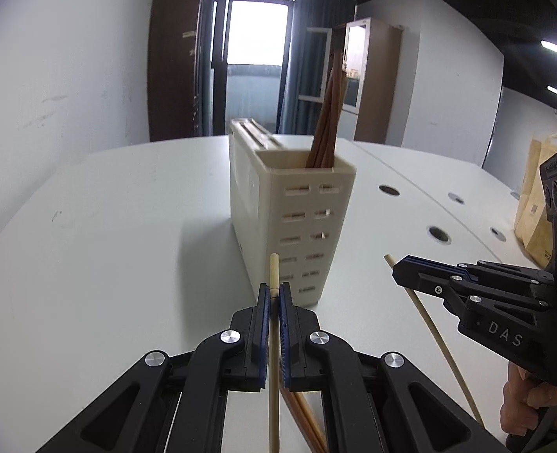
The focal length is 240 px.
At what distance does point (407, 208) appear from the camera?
0.476 metres

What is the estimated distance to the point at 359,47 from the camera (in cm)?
176.3

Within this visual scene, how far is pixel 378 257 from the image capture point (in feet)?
1.092

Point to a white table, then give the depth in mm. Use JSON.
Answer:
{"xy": [113, 229], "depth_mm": 326}

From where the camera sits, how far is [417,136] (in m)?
1.979

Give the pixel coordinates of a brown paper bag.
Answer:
(536, 210)

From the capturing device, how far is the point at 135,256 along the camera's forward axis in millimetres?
285

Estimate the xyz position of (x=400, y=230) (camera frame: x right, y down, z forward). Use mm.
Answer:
(222, 6, 398)

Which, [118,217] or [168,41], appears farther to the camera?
[168,41]

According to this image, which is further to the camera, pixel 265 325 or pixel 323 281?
pixel 323 281

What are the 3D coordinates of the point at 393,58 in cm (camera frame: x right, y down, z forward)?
(112.4, -164.7, 171.7)

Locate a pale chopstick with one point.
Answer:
(274, 366)

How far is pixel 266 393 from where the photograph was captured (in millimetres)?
168

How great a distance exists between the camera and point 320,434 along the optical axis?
5.40 inches

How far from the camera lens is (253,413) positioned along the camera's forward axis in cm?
15.2

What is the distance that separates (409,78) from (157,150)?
2.244 meters

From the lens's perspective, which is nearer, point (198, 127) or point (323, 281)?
point (323, 281)

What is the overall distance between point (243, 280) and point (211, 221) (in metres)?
0.136

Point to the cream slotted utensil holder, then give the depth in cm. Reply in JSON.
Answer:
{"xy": [301, 225], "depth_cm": 18.4}

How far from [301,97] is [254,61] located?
79.5 cm

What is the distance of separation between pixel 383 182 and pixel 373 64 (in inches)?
76.38
